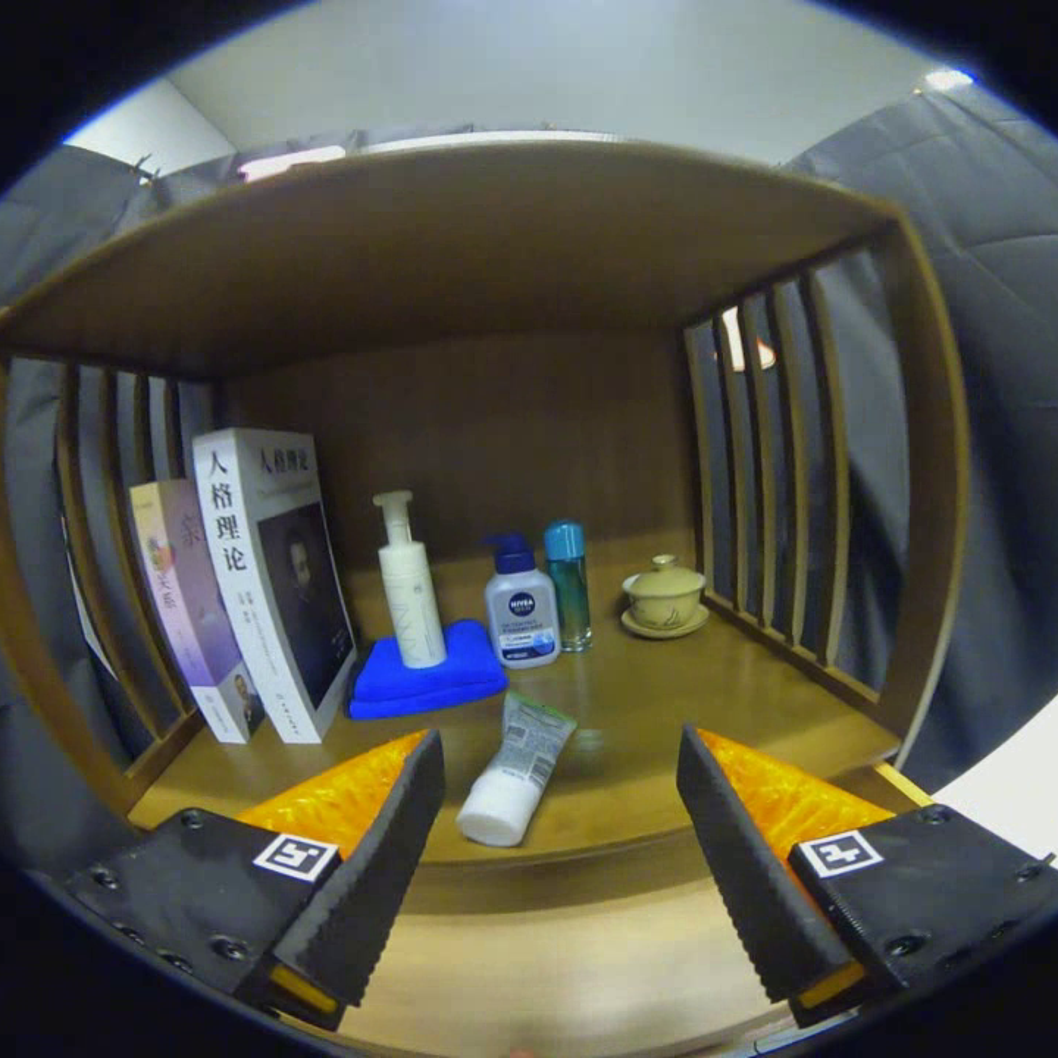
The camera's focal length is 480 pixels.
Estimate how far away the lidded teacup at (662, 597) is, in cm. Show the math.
True span ≈ 7.6 cm
Opposite edges: (625, 597), (701, 597)
Span in pixels = 701 - 625 = 76 px
Depth = focal length * true span / span in pixels = 480 * 7.6 / 76 = 48.0 cm
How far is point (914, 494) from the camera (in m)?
0.220
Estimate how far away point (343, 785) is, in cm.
9.9
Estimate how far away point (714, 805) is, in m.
0.100
